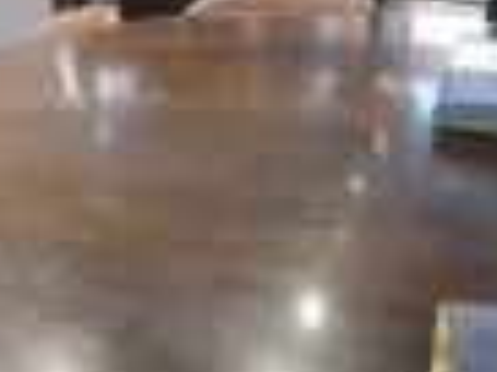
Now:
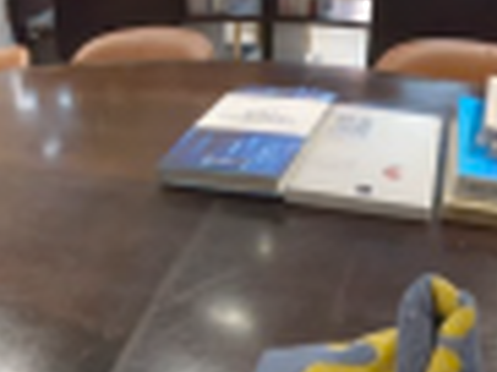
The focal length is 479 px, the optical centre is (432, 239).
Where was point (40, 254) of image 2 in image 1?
[288, 210]
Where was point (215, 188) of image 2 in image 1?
out of view
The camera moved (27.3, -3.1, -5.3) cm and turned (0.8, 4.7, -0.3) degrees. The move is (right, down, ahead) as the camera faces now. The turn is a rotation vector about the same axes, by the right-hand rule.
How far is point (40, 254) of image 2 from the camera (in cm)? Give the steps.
Same point in image 1: (288, 210)
Lens distortion: too large to triangulate
Depth by eye ≈ 35.9 cm
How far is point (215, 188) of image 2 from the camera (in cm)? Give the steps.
Same point in image 1: out of view, so can't triangulate
Depth by eye ≈ 46.7 cm
